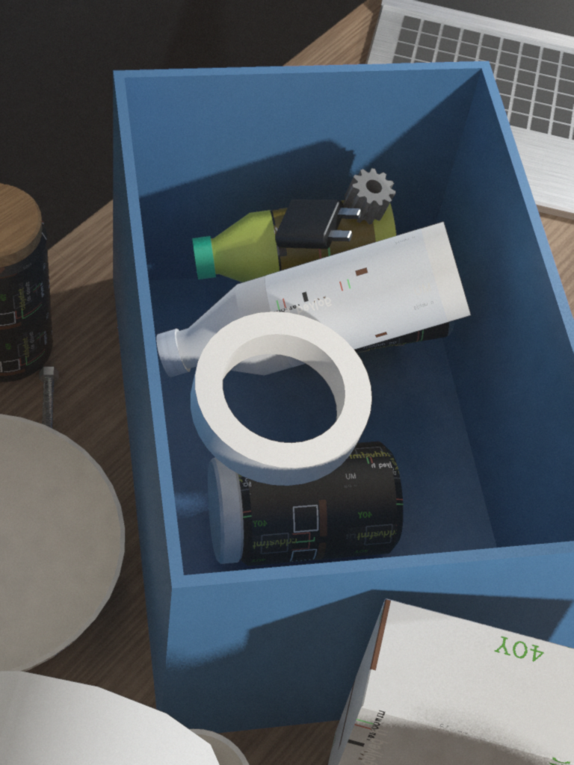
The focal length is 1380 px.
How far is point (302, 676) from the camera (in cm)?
83.8
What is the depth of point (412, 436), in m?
1.040
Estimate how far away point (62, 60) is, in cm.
136.0
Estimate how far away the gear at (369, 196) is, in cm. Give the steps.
Real size: about 3.1 cm
Edges: (349, 185), (387, 206)
Apparent size = sqrt((387 - 349)^2 + (206 - 185)^2) = 43 px
Depth = focal length * real size / apparent size = 1380 * 3.1 / 43 = 99.5 cm
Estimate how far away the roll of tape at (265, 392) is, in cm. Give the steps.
Real size: about 10.7 cm
Edges: (196, 367), (362, 429)
Apparent size = sqrt((362 - 196)^2 + (429 - 367)^2) = 177 px
Depth = focal length * real size / apparent size = 1380 * 10.7 / 177 = 83.4 cm
